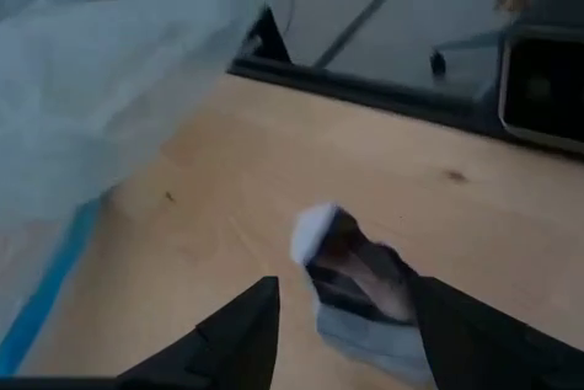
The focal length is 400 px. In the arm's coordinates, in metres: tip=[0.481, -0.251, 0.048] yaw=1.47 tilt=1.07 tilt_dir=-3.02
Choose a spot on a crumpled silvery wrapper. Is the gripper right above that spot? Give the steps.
Crumpled silvery wrapper: pixel (354, 289)
Going straight down, the gripper lands at: (385, 340)
Error right in the picture ≈ -0.009 m
Error up in the picture ≈ 0.020 m
Picture right, in the arm's axes = (cos(yaw), sin(yaw)) = (cos(1.47), sin(1.47)) = (0.101, 0.995)
Picture up, in the arm's axes = (-sin(yaw), cos(yaw)) = (-0.995, 0.101)
Move = error right * picture right + error up * picture up = -0.009 * (0.101, 0.995) + 0.020 * (-0.995, 0.101) = (-0.021, -0.007) m
Target = tip + move = (0.481, -0.251) + (-0.021, -0.007) = (0.460, -0.258) m
Distance to move = sqrt((-0.021)^2 + (-0.007)^2) = 0.022 m
Lined up (within 0.02 m)? 0.022 >= 0.02, so no
